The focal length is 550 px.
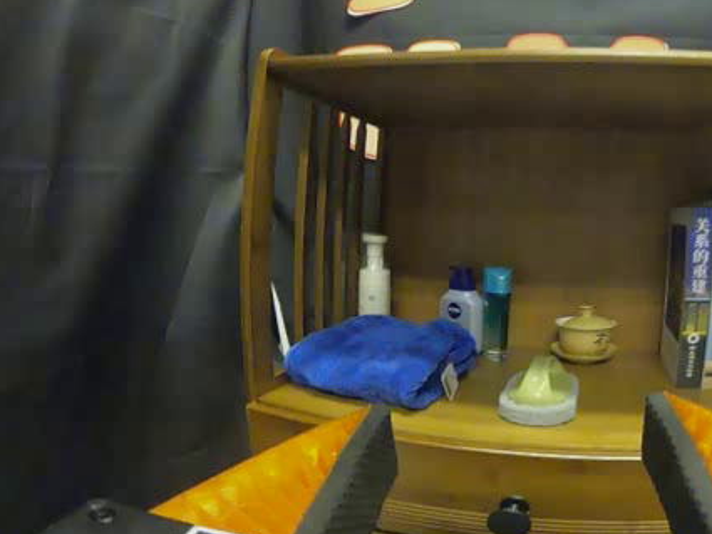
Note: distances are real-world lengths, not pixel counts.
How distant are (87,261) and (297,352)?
632 mm

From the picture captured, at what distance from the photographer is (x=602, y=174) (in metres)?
0.750

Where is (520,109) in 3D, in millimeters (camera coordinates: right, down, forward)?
(207, -233, 657)

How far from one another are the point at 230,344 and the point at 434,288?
2.347 feet

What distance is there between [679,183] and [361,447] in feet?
2.506

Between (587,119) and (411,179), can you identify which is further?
(411,179)

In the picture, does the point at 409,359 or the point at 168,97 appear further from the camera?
the point at 168,97

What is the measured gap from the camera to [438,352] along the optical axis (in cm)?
60.3

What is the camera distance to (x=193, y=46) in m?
1.278

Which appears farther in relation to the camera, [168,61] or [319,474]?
[168,61]

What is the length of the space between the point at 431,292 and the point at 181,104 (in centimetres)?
84.0

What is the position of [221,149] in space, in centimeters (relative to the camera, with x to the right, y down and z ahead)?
(-37.0, -33.8, 141.4)

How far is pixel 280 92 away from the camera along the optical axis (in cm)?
59.4

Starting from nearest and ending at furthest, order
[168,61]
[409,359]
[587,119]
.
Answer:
[409,359]
[587,119]
[168,61]

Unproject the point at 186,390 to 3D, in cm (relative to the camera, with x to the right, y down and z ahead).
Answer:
(-43.6, 35.6, 130.2)

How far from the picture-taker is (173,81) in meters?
1.226

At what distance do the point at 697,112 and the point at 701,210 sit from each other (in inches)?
6.08

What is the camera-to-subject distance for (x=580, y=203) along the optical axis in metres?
0.769

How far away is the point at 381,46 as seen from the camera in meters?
1.464

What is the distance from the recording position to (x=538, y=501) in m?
0.468

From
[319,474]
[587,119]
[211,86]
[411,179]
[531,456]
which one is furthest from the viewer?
[211,86]

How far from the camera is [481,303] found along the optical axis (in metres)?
0.763

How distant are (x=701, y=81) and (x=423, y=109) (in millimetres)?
380
